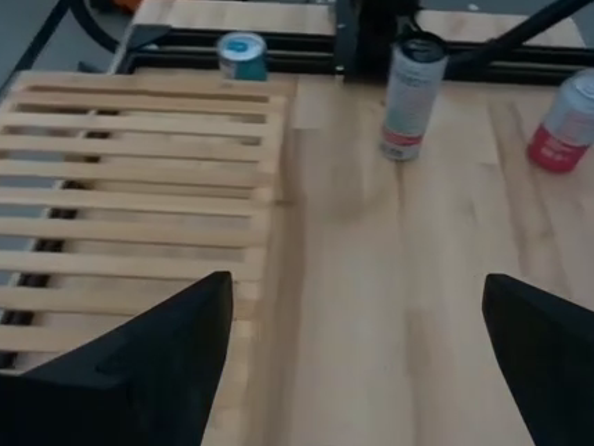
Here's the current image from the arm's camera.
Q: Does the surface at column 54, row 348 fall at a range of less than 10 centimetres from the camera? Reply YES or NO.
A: NO.
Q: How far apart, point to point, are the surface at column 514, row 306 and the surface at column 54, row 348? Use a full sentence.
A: Between the surface at column 514, row 306 and the surface at column 54, row 348, the distance is 0.271 metres.
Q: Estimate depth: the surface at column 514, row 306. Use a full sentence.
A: The distance between the lens and the surface at column 514, row 306 is 0.092 metres.
